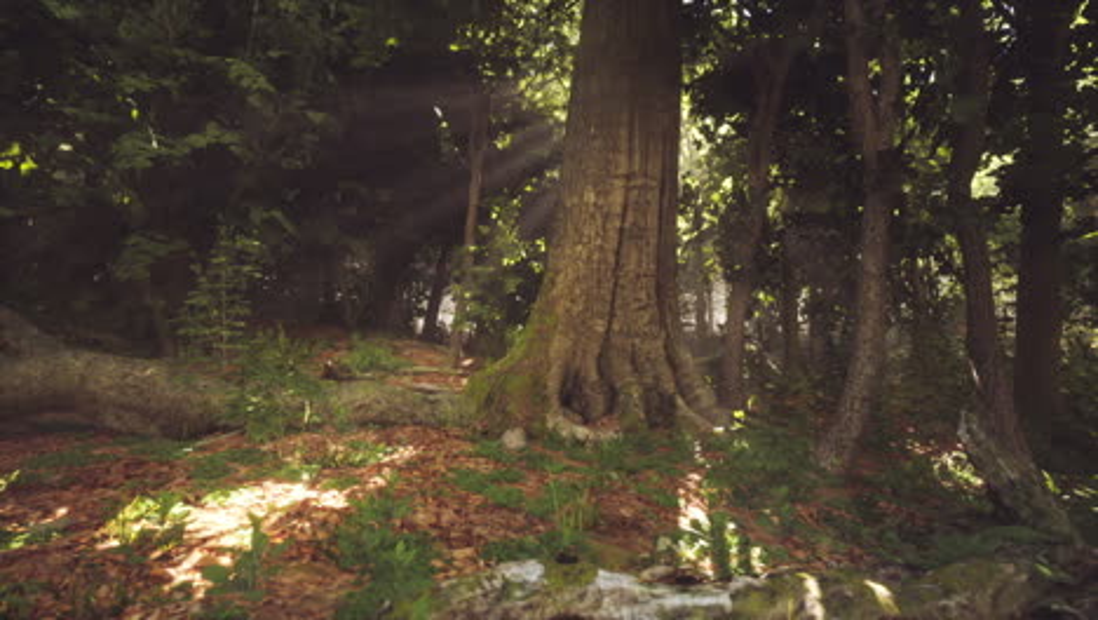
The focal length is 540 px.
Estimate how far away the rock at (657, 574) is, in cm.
329.7
